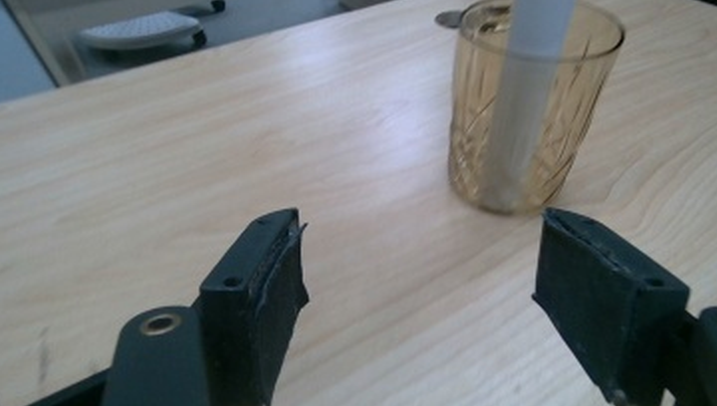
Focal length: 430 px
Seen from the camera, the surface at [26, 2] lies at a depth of 1.06 metres.
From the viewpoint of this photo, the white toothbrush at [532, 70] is 0.19 metres away.
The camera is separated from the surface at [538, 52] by 0.19 metres.
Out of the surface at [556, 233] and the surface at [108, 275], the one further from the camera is the surface at [108, 275].
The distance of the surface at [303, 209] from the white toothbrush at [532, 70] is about 0.15 metres.
